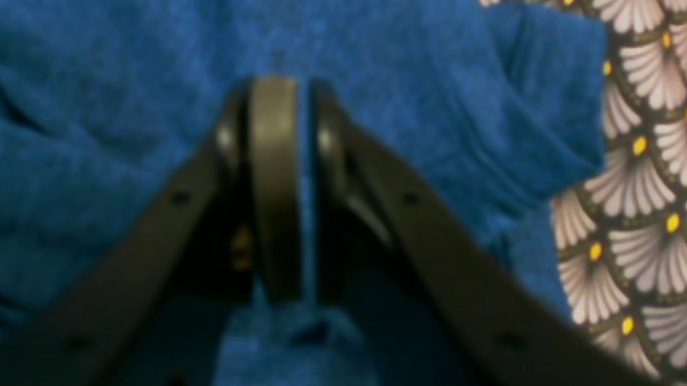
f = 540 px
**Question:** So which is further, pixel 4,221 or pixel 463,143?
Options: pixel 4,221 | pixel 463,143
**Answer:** pixel 463,143

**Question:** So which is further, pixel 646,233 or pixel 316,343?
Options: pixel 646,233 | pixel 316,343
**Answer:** pixel 646,233

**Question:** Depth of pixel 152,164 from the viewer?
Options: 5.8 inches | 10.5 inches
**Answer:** 5.8 inches

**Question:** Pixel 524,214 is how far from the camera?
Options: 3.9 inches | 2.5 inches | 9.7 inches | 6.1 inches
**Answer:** 6.1 inches

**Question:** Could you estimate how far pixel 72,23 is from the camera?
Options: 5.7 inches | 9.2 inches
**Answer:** 5.7 inches

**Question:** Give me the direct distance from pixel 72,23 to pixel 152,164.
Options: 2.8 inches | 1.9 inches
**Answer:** 1.9 inches

